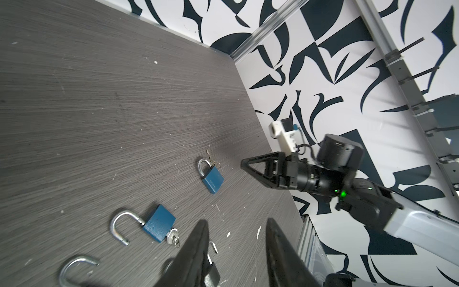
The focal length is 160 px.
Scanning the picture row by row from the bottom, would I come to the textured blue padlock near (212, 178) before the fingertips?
No.
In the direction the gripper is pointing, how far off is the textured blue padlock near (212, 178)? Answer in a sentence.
To be level with the textured blue padlock near (212, 178), the gripper must still advance 21.1 centimetres.
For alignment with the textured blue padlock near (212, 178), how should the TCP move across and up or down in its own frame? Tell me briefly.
Move 4.5 centimetres left and 14.2 centimetres down.
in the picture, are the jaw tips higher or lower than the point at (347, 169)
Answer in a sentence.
The jaw tips are lower in the picture.
